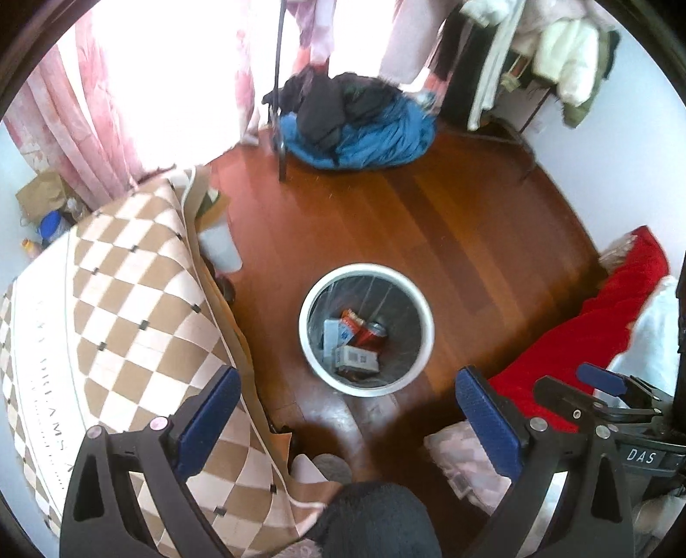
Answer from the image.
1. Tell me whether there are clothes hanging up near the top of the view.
Yes, there are
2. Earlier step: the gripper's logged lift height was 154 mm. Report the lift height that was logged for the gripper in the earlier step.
154 mm
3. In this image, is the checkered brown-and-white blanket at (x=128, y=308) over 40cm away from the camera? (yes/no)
no
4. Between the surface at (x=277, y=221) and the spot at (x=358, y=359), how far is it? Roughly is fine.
It comes to 52cm.
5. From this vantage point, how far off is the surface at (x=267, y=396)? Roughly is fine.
I'd say 63cm.
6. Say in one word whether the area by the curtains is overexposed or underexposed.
Overexposed
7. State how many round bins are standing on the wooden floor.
One bin
